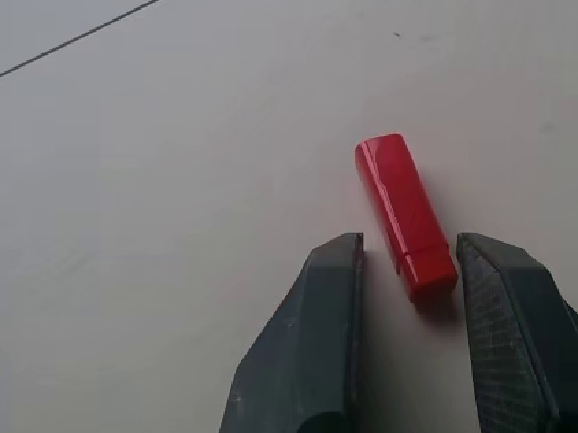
Give me a length estimate for the cap at (403, 215).
(A) 0.8 in
(B) 1.3 in
Answer: (B)
How far is the cap at (403, 215) from me, looking through this camera?
(A) 1.8 in
(B) 2.7 in
(C) 3.9 in
Answer: (C)
